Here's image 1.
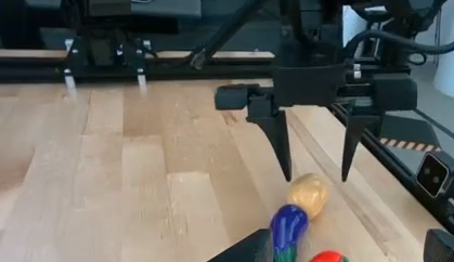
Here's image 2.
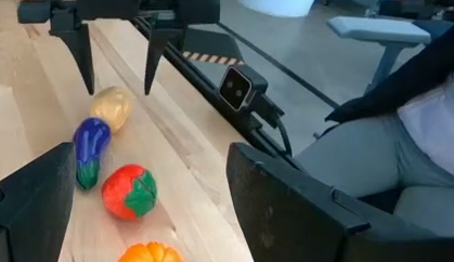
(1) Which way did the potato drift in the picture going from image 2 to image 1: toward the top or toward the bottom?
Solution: toward the bottom
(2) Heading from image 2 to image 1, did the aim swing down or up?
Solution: up
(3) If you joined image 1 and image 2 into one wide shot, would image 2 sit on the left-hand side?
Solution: no
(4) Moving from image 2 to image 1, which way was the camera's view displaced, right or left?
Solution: left
